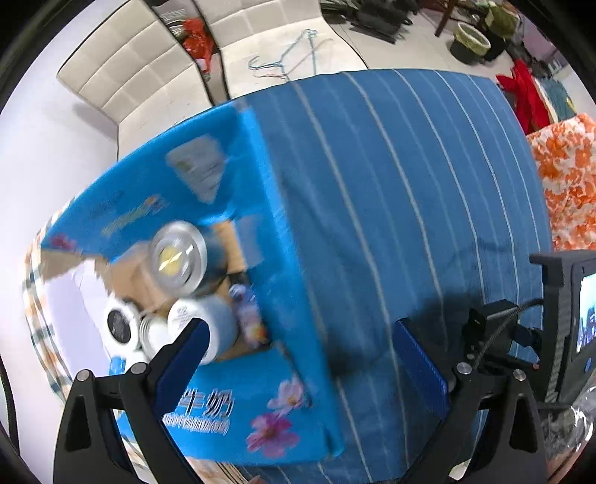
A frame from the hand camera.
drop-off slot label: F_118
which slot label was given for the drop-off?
F_118
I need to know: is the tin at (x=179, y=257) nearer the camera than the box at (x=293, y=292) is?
nope
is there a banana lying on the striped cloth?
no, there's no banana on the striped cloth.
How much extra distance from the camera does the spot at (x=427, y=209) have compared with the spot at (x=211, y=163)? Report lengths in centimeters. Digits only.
5.7
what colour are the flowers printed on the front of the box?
pink and purple
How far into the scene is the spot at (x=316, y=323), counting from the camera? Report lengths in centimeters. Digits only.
22.2
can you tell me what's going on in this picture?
a gripper is reaching over a bed or table with a blue striped cloth, next to an open blue box holding cans and containers, with two cream padded chairs behind.
